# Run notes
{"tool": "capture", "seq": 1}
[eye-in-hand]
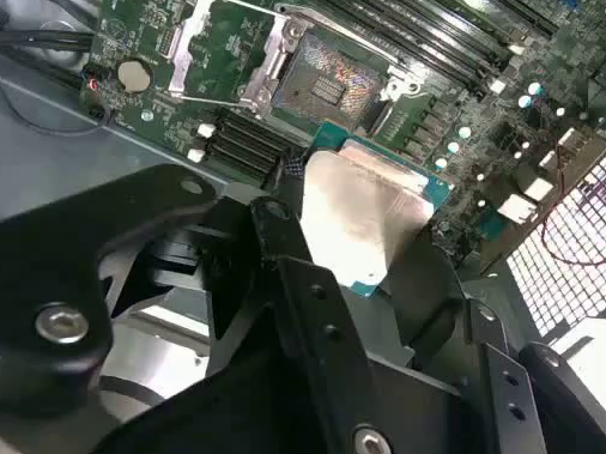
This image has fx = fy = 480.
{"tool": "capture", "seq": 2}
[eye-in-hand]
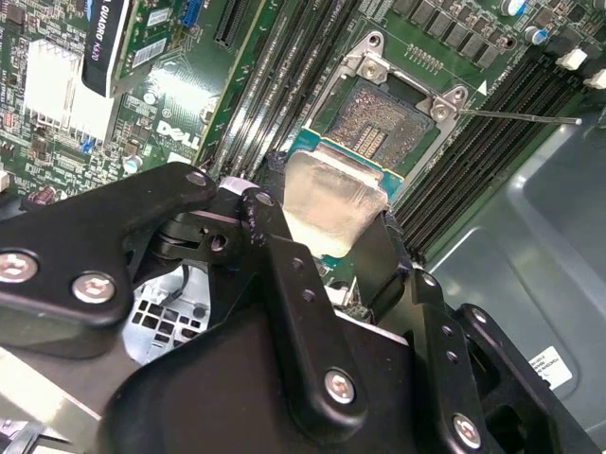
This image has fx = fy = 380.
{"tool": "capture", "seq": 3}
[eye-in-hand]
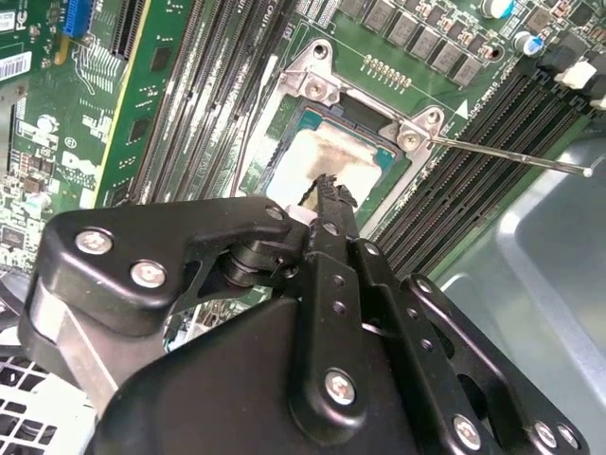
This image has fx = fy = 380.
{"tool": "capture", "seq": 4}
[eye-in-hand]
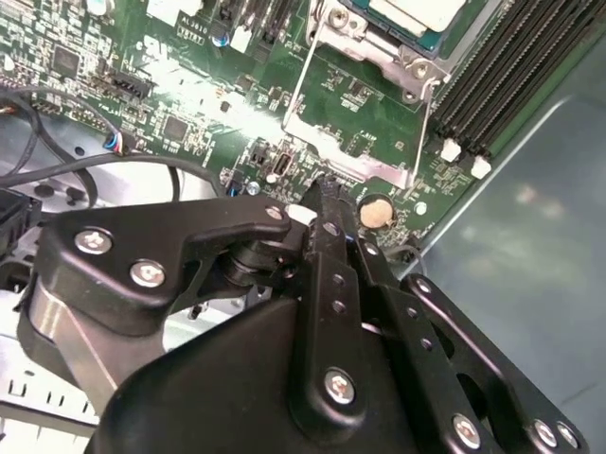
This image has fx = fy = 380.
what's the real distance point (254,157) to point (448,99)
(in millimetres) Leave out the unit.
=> 106
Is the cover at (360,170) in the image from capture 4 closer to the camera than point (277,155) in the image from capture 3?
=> no
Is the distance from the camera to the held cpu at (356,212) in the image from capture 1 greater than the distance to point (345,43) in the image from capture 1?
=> no
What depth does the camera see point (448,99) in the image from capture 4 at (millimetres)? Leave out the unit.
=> 189
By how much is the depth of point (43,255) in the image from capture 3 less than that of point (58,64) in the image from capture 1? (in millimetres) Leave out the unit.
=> 263
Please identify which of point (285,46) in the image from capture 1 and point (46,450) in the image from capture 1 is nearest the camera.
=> point (46,450) in the image from capture 1
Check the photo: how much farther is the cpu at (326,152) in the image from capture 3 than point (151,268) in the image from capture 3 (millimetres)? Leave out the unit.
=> 94
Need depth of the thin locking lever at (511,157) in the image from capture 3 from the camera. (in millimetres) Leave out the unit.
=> 121
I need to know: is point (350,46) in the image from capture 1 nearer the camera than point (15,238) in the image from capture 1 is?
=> no
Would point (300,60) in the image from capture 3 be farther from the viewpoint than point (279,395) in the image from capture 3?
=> yes
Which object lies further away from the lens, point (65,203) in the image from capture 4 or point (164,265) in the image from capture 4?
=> point (65,203) in the image from capture 4
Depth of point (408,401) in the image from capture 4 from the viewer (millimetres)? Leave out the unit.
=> 74
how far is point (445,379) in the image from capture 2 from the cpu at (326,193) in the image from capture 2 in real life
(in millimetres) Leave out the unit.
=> 83
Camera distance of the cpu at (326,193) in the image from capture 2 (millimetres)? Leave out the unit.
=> 144
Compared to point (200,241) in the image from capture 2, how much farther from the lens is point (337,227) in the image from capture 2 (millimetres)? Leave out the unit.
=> 50
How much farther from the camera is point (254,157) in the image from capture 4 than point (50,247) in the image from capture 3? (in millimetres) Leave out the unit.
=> 145
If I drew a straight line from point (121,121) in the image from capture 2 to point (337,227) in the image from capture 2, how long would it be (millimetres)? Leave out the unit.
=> 147
